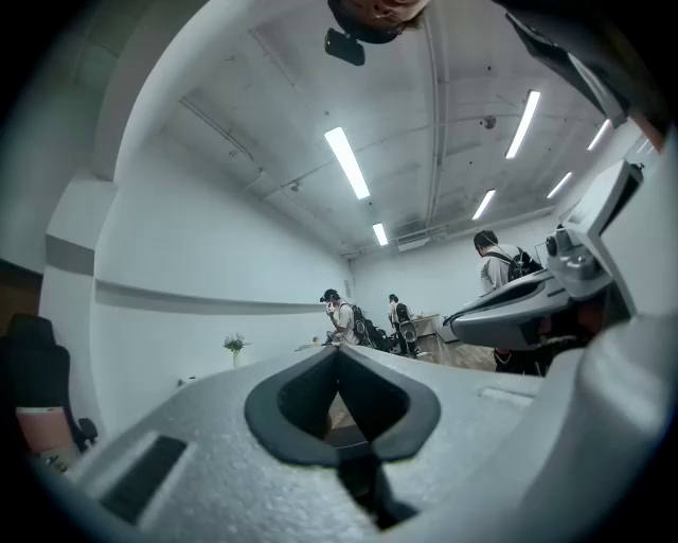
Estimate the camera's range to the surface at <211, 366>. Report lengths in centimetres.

around 112.1 centimetres

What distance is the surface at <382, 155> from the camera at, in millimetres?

around 1794 millimetres

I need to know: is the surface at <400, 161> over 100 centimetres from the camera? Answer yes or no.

yes

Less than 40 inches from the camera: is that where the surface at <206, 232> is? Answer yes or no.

no

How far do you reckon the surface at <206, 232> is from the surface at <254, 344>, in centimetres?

around 132.5 centimetres

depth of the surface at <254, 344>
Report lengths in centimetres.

around 164.3 centimetres

